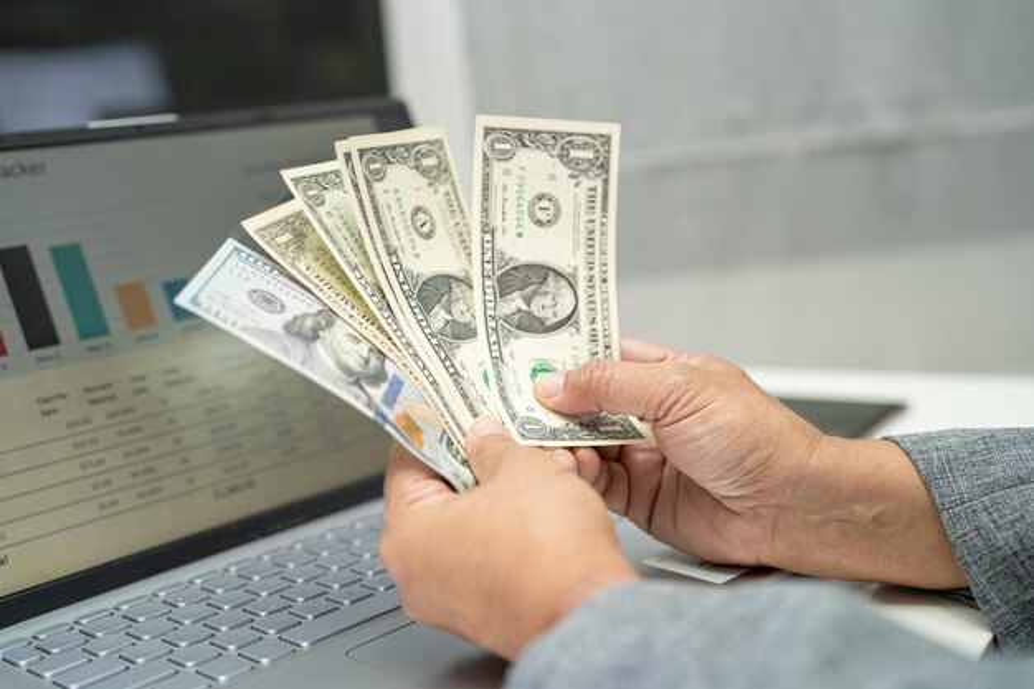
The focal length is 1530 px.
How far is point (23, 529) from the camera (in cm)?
72.2
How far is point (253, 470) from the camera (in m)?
0.810
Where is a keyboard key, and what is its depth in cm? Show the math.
Location: (339, 620)
Edges: (284, 640), (397, 598)
Size in pixels = √((397 − 284)² + (640 − 598)²) = 121 px
True size ≈ 5.3 cm
Distance = focal length × true size / size in pixels = 1530 × 5.3 / 121 = 67.0 cm
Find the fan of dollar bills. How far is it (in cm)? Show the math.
Location: (438, 281)
Edges: (177, 298), (613, 271)
Size in pixels = √((613 − 177)² + (298 − 271)²) = 437 px
True size ≈ 20.4 cm
Distance = focal length × true size / size in pixels = 1530 × 20.4 / 437 = 71.4 cm
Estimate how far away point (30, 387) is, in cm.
73.7
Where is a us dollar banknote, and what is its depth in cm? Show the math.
Location: (545, 268)
Edges: (535, 119), (555, 443)
Size in pixels = √((555 − 535)² + (443 − 119)²) = 325 px
True size ≈ 15.8 cm
Distance = focal length × true size / size in pixels = 1530 × 15.8 / 325 = 74.4 cm
